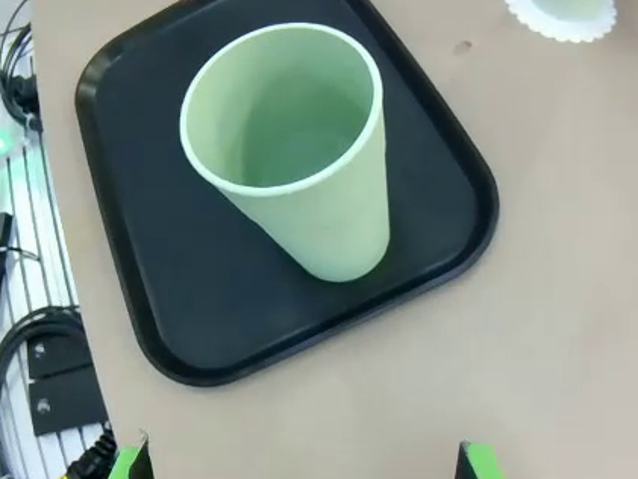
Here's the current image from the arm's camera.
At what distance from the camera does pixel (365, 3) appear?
42.4 centimetres

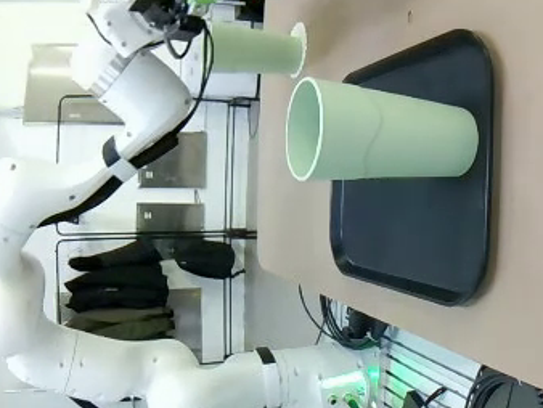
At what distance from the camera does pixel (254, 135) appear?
452.0 centimetres

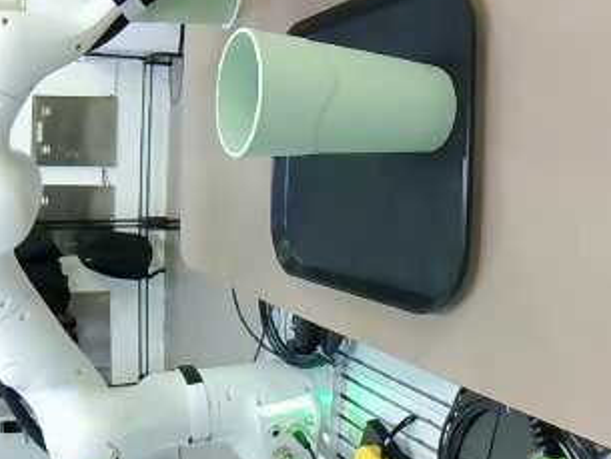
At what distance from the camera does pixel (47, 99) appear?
412.2 centimetres

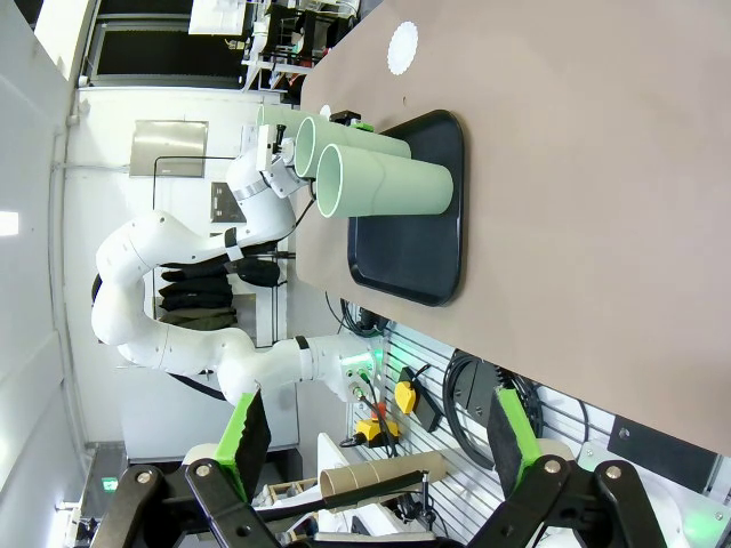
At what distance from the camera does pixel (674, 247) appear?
25.8 centimetres

